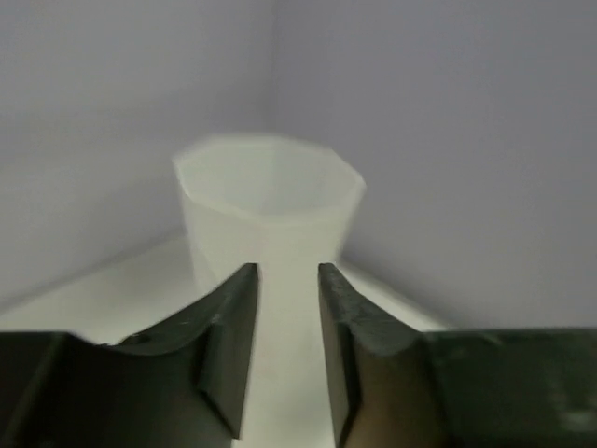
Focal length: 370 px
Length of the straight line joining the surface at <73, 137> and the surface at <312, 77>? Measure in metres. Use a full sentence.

The distance separating the surface at <73, 137> and the surface at <312, 77> is roughly 0.421 metres.

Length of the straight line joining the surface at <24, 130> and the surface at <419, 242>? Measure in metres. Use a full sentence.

The distance separating the surface at <24, 130> and the surface at <419, 242> is roughly 0.634 metres.

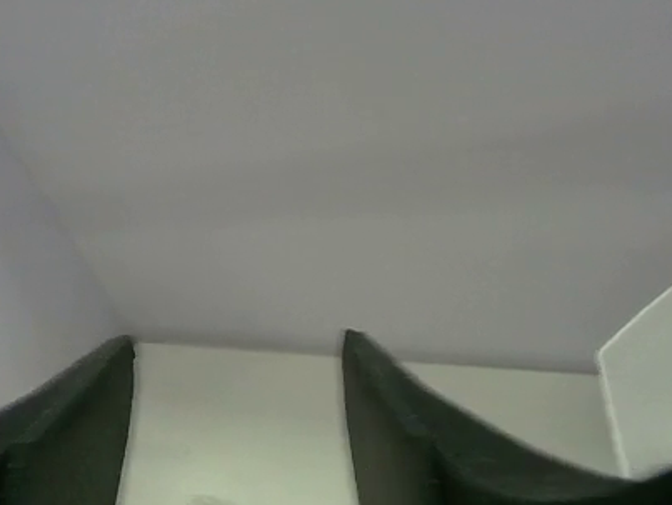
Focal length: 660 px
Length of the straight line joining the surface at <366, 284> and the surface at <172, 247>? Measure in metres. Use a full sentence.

The distance separating the surface at <366, 284> and the surface at <172, 247> is roughly 0.290 metres.

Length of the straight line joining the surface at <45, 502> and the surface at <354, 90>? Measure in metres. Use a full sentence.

The distance separating the surface at <45, 502> and the surface at <354, 90> is roughly 0.601 metres.

